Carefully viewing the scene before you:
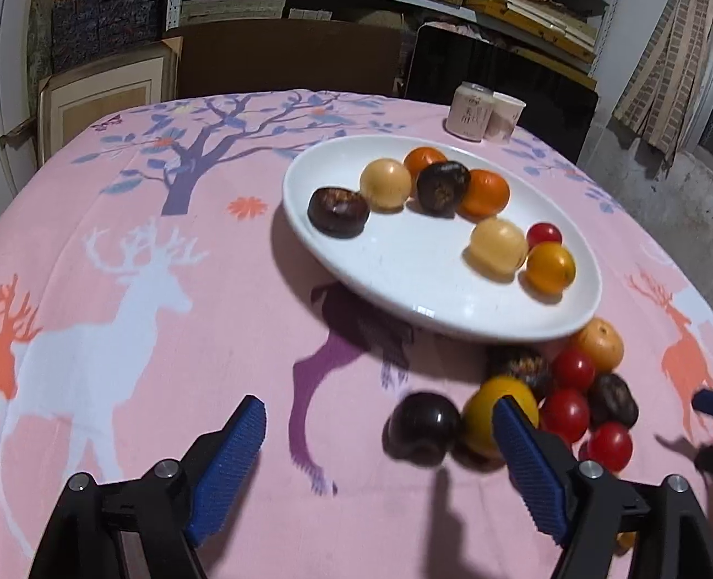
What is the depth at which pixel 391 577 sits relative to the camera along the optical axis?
3.89 inches

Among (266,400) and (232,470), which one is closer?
(232,470)

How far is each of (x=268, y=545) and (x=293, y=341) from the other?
10.3 centimetres

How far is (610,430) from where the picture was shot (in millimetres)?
133

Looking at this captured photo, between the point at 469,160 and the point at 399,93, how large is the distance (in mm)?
1082

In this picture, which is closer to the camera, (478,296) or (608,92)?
(478,296)

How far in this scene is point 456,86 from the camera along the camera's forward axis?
111.1 cm

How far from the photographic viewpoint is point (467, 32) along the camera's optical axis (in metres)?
1.05

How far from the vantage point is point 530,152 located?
0.51 metres

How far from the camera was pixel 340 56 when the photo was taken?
1.06 meters

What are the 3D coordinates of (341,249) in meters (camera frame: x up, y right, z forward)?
(0.026, -0.010, 0.218)

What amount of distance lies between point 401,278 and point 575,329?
0.11 metres

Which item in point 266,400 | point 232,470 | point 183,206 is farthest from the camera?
point 183,206

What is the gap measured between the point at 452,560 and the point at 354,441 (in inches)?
2.83

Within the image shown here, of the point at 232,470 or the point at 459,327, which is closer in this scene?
the point at 232,470

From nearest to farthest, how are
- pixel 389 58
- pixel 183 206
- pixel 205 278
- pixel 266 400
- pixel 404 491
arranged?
pixel 404 491
pixel 266 400
pixel 205 278
pixel 183 206
pixel 389 58

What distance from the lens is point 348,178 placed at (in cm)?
28.5

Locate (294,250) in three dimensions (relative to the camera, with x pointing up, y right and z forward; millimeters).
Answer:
(27, -42, 225)

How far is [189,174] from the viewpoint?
283 millimetres

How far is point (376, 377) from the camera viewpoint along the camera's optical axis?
168mm

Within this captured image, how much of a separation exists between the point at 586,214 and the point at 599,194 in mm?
120

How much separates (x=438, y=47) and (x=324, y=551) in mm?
1381

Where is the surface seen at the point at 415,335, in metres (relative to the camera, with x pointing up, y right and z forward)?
(-0.026, 0.034, 0.189)
